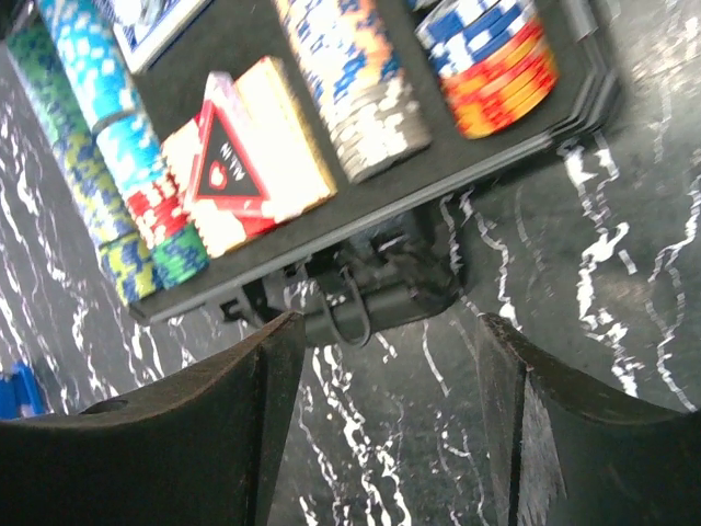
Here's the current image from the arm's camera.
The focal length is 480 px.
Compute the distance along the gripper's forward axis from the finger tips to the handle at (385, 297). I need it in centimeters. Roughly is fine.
7cm.
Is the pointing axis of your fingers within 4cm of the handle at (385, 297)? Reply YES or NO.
NO.
